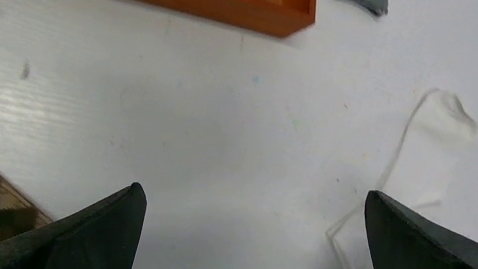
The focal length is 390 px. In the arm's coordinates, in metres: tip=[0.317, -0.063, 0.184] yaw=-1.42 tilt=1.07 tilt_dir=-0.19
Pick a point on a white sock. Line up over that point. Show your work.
White sock: at (441, 132)
Where the gripper would land: (145, 189)
Gap right in the picture ≈ 0.348 m
Gap up in the picture ≈ 0.071 m
Picture right, in the arm's axes = (cos(yaw), sin(yaw)) = (cos(-1.42), sin(-1.42)) = (0.150, -0.989)
Picture up, in the arm's axes = (-sin(yaw), cos(yaw)) = (0.989, 0.150)
Move = gap right * picture right + gap up * picture up = 0.348 * (0.150, -0.989) + 0.071 * (0.989, 0.150) = (0.122, -0.334) m
New position = tip + move = (0.317, -0.063) + (0.122, -0.334) = (0.439, -0.397) m
Distance to move = sqrt(0.122^2 + (-0.334)^2) = 0.356 m
Lined up already (within 0.02 m)? 0.356 >= 0.02, so no
